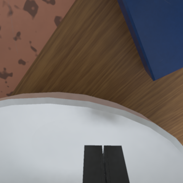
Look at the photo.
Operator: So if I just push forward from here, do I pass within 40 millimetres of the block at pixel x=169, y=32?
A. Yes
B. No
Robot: B
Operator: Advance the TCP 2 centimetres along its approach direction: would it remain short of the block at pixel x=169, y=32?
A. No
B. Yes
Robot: A
